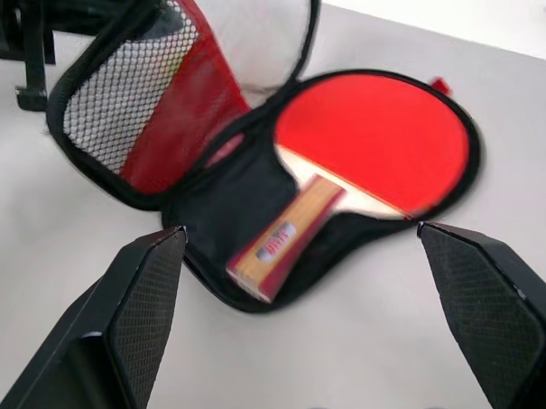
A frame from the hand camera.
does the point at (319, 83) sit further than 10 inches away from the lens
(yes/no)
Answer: Yes
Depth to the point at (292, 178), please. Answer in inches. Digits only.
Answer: 10.8
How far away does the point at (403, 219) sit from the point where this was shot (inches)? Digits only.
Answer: 9.9
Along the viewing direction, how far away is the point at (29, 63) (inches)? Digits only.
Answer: 7.0
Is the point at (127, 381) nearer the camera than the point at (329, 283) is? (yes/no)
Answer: Yes
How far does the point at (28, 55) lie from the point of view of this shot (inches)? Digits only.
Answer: 6.9
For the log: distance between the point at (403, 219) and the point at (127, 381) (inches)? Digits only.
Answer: 8.8
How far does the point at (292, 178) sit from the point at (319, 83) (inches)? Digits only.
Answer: 4.4
